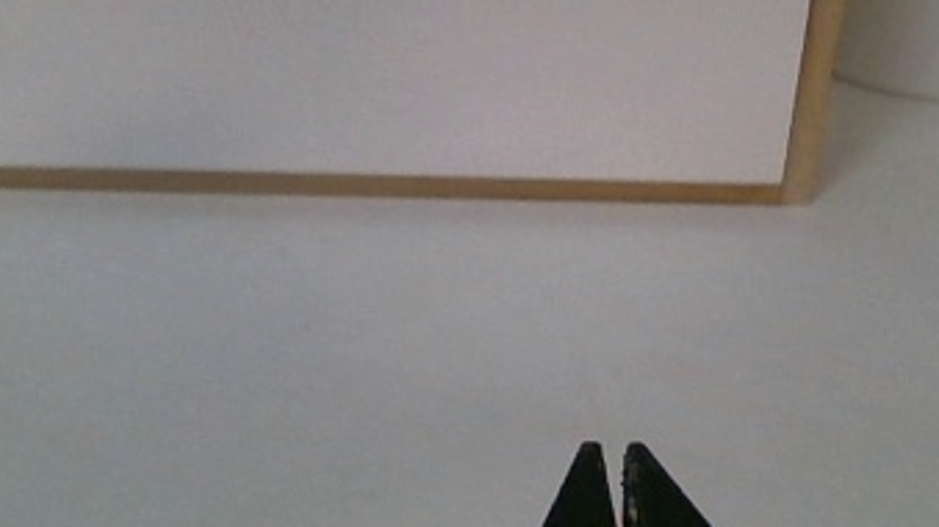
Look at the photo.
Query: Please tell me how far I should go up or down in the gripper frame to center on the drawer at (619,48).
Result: Down: 0.073 m.
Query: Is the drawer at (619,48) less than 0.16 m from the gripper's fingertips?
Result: No.
